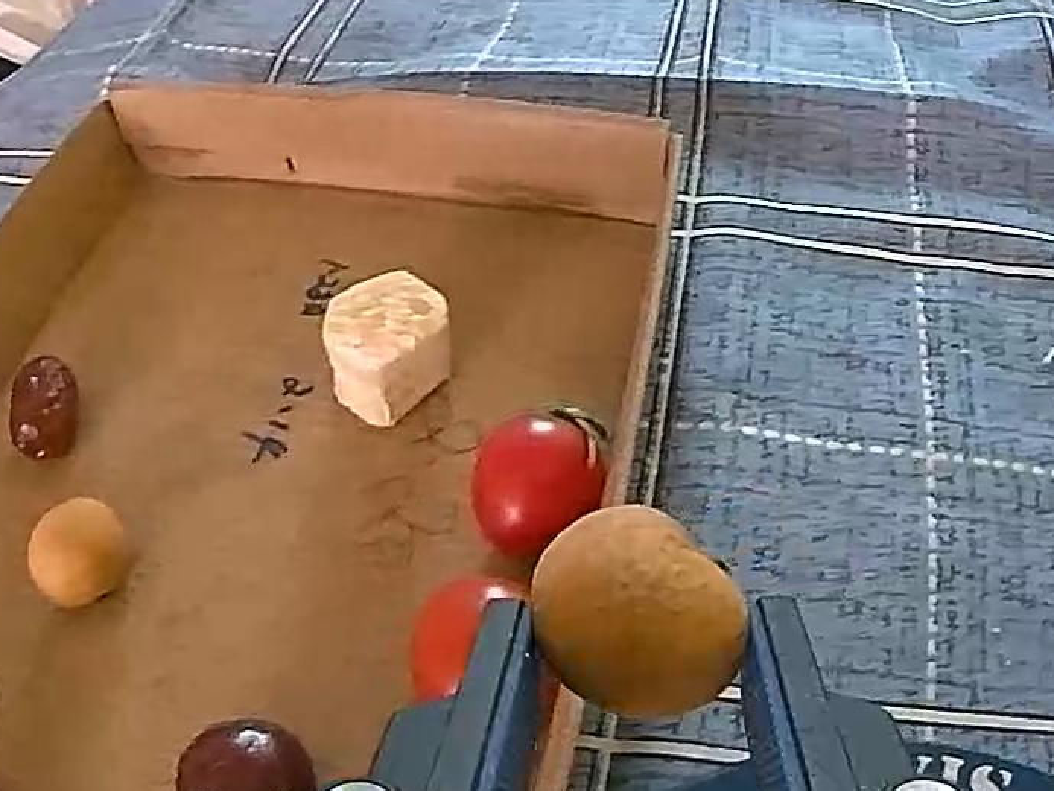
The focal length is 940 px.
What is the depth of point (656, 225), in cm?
28.4
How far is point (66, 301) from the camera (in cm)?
26.8
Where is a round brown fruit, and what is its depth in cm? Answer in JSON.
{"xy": [636, 619], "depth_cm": 10.9}
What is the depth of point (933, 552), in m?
0.221
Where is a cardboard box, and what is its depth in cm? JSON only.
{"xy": [180, 248], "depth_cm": 28.0}
